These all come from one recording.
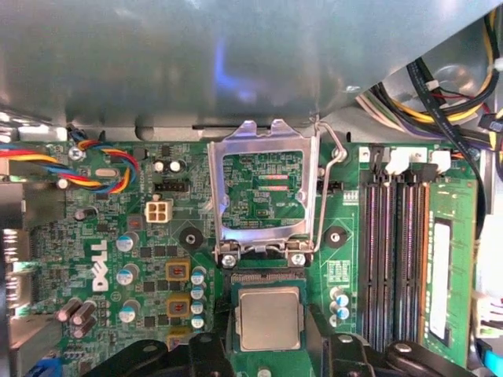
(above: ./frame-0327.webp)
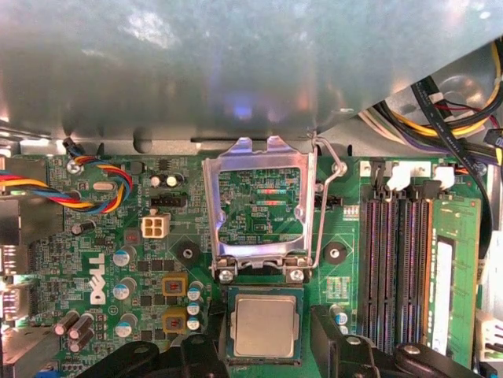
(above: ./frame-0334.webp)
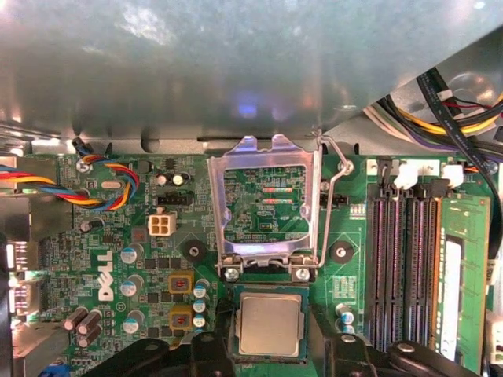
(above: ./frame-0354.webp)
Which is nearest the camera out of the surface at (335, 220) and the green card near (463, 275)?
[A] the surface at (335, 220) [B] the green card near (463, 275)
B
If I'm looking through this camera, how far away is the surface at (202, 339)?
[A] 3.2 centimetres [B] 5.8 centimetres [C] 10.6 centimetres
C
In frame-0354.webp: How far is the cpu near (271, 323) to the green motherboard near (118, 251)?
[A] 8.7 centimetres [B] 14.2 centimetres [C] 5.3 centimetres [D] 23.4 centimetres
A
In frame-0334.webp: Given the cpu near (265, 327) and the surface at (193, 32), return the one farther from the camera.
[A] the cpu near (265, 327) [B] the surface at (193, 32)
A
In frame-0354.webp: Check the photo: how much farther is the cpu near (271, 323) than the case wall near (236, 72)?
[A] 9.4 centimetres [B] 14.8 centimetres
A
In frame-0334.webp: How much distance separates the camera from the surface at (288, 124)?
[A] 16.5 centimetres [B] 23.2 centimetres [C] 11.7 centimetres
C
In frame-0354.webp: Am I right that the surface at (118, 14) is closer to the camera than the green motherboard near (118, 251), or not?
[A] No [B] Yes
B
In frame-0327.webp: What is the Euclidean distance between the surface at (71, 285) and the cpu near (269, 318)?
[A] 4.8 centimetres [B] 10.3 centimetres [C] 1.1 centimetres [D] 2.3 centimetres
B
